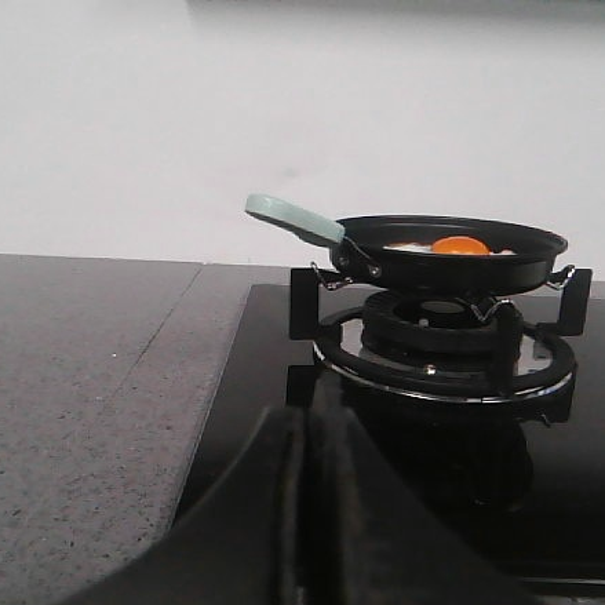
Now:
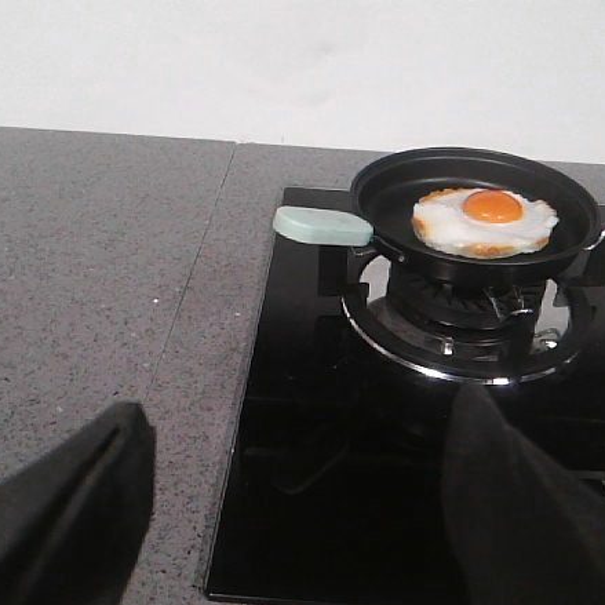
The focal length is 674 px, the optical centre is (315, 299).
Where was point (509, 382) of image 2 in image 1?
[499, 400]
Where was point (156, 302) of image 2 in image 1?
[114, 355]
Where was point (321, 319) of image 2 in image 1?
[292, 368]
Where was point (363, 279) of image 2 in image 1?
[336, 326]
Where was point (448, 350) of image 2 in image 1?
[431, 370]
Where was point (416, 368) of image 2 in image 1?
[398, 392]
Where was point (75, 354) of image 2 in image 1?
[18, 390]
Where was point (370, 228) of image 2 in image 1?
[342, 227]
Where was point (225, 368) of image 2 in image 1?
[188, 399]
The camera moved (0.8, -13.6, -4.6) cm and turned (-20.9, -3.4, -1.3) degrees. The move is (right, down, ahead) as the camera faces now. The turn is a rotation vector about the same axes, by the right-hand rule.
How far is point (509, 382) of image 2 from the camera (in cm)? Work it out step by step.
Same point in image 1: (499, 400)
Lens distortion: small
Corrected for the turn = (499, 400) rotated by (20.9, 3.4, 1.3) degrees = (546, 155)
Shift in y = 155 - 382 = -227 px
Pixels from centre = 155 - 299 = -144 px
Depth = (focal length · move down - pixels from centre · move ahead) / shift = (674 · (-13.6) - (-144) · (-4.6)) / (-227) = (-9166.4 - 662.4) / (-227) = -9828.8 / (-227) = 43.3 cm
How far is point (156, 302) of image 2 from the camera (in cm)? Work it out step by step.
Same point in image 1: (114, 355)
Lens distortion: small
Corrected for the turn = (114, 355) rotated by (20.9, 3.4, 1.3) degrees = (152, 101)
Shift in y = 101 - 302 = -201 px
Pixels from centre = 101 - 299 = -198 px
Depth = (focal length · move down - pixels from centre · move ahead) / shift = (674 · (-13.6) - (-198) · (-4.6)) / (-201) = (-9166.4 - 910.8) / (-201) = -10077.2 / (-201) = 50.1 cm
